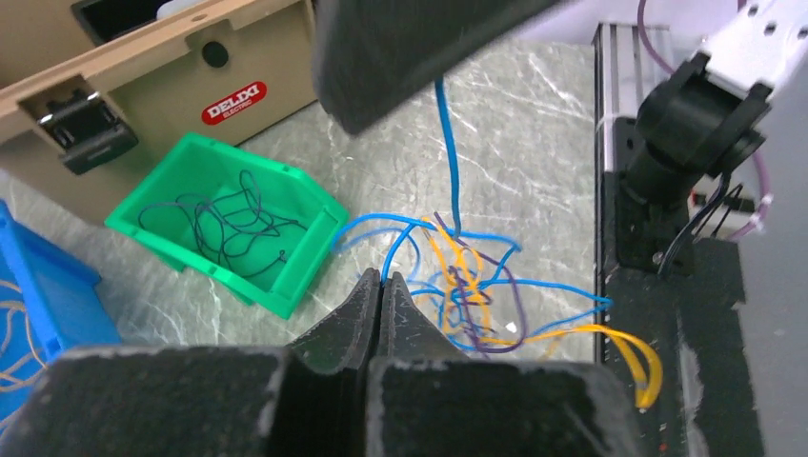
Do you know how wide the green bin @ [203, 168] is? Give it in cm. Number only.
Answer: 12.0
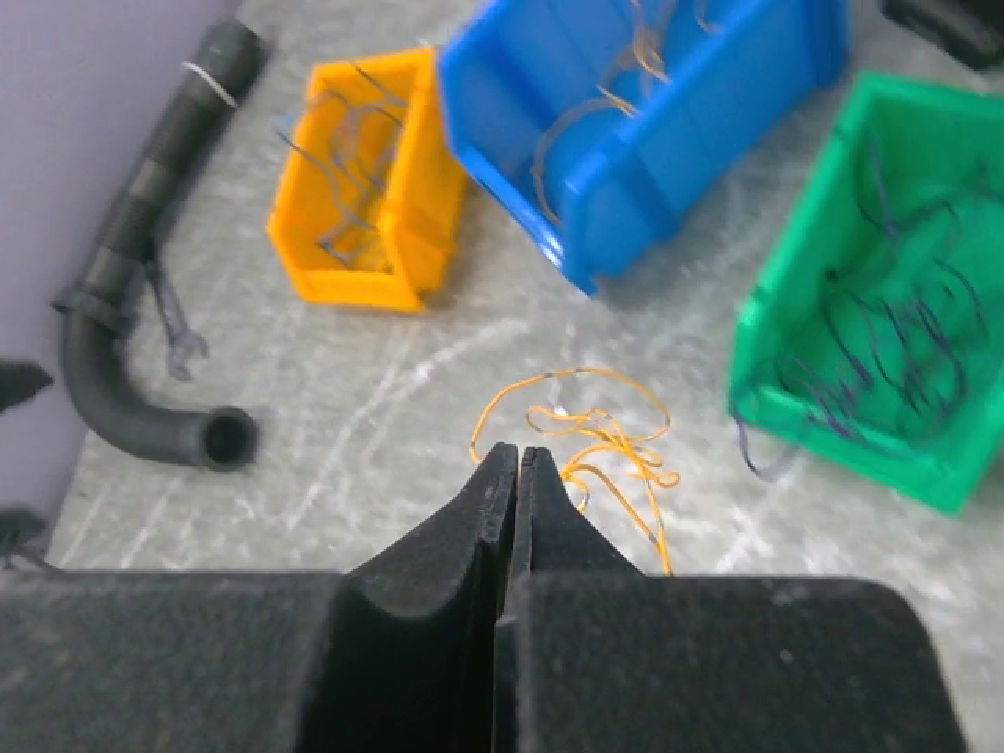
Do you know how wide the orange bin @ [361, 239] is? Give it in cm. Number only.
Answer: 13.5
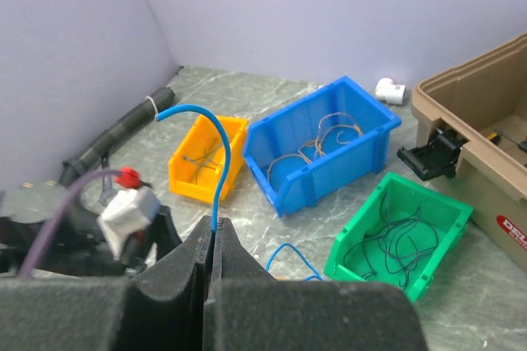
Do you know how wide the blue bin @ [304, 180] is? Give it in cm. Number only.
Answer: 17.5
